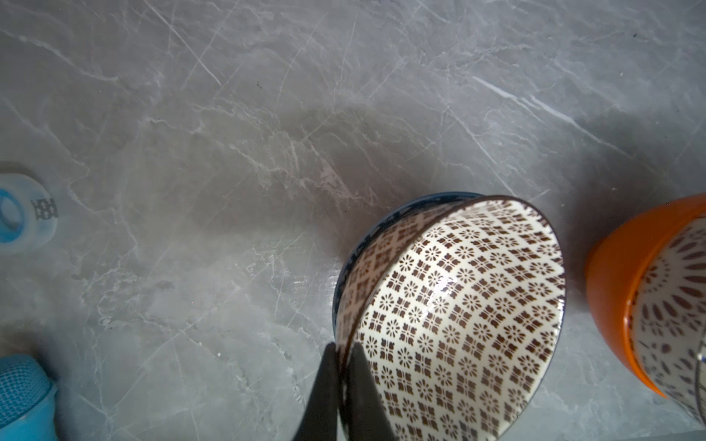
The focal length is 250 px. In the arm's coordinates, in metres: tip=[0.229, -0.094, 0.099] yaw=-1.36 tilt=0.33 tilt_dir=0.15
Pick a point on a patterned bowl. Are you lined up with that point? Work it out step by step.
Patterned bowl: pixel (457, 328)
Spot straight below the gripper: (343, 272)
Offset right in the picture ≈ 0.072 m
Offset up in the picture ≈ -0.025 m
Picture right, in the arm's axes = (cos(yaw), sin(yaw)) = (cos(-1.36), sin(-1.36)) = (0.209, -0.978)
Picture up, in the arm's axes = (-sin(yaw), cos(yaw)) = (0.978, 0.209)
Move = offset right × picture right + offset up × picture up = 0.072 × (0.209, -0.978) + (-0.025) × (0.978, 0.209) = (-0.009, -0.076) m
New position = tip + move = (0.229, -0.094) + (-0.009, -0.076) = (0.220, -0.170) m
Distance to move = √((-0.009)² + (-0.076)²) = 0.077 m
Lined up (within 0.02 m)? 0.077 ≥ 0.02, so no
